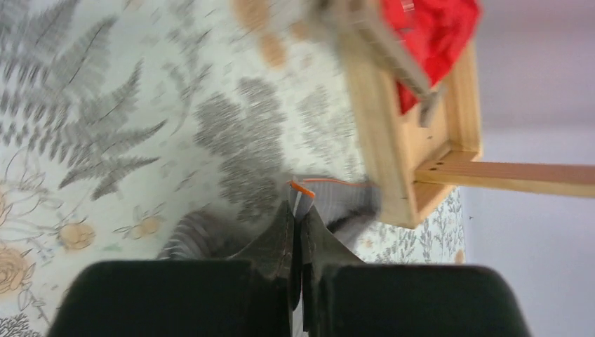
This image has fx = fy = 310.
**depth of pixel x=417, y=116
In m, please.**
0.441 m

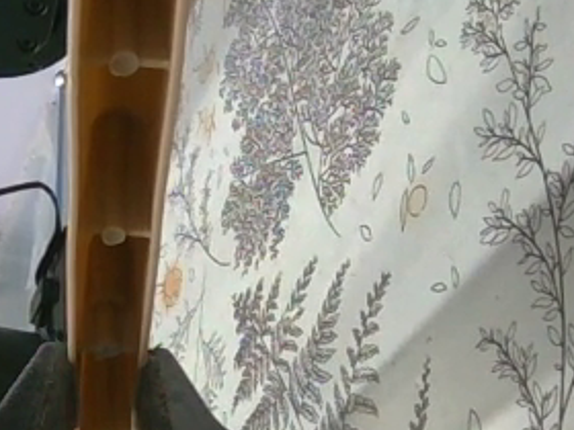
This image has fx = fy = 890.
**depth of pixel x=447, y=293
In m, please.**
0.202 m

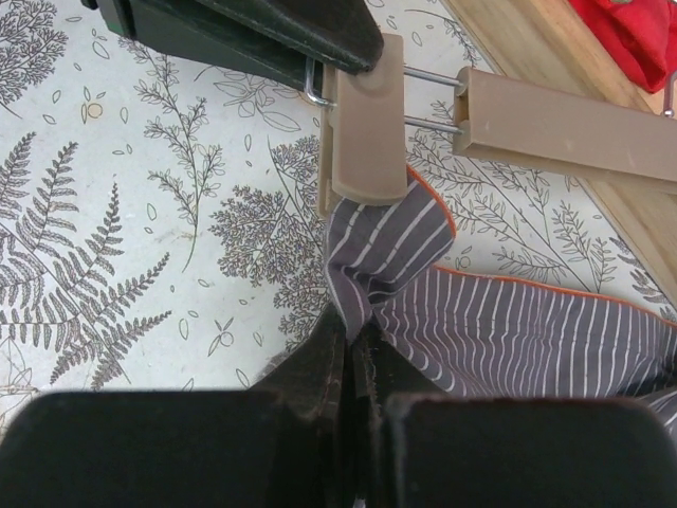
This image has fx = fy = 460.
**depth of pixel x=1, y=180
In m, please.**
0.224 m

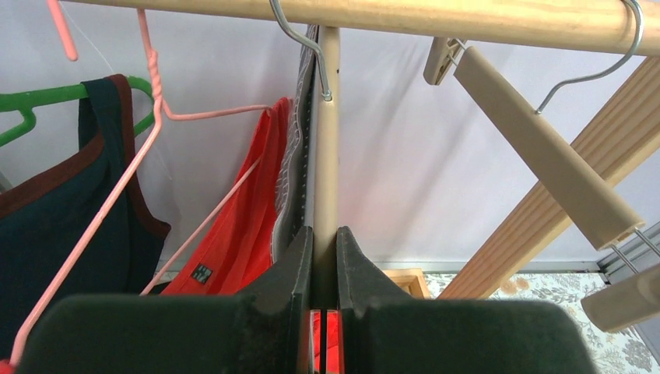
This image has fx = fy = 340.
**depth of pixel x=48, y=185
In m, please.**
0.284 m

